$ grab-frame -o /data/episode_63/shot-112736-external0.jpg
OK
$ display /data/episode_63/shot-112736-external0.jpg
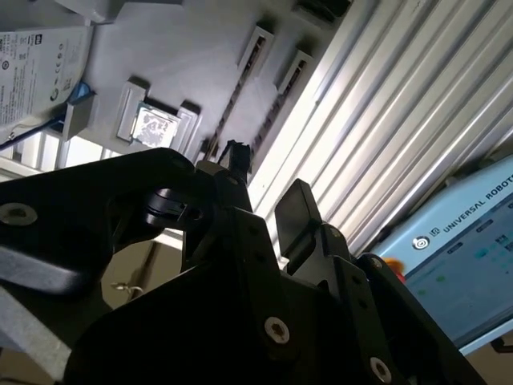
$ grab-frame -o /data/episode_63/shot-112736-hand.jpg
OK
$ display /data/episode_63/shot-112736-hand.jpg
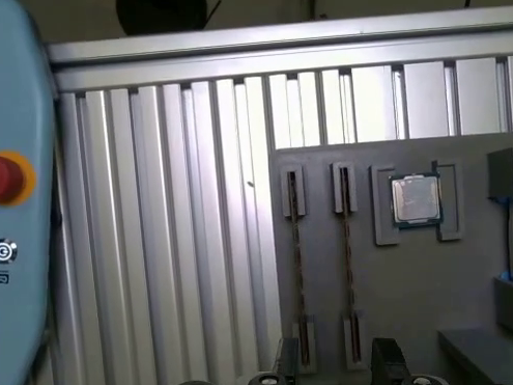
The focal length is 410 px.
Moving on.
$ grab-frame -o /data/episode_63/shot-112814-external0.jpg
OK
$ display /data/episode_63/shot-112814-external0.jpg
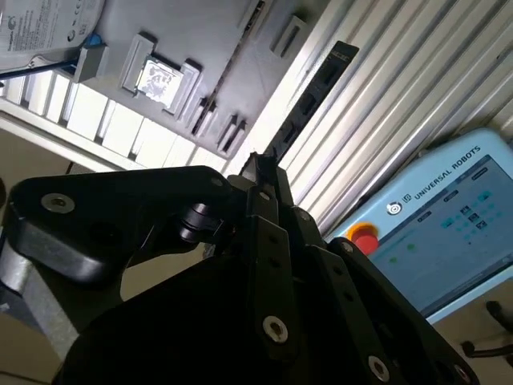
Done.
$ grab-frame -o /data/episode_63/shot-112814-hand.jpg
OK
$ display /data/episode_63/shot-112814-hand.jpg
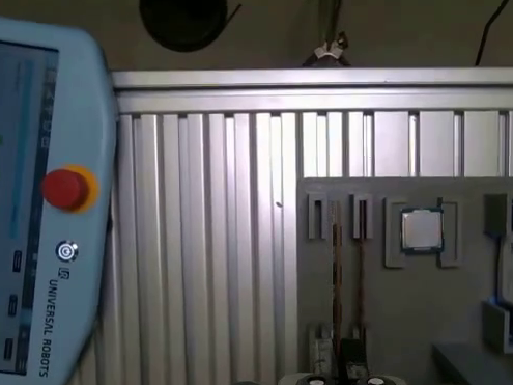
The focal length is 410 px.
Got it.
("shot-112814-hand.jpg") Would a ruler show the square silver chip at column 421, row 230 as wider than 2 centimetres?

yes

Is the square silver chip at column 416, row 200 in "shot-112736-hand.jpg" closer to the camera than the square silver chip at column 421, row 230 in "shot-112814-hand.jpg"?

yes

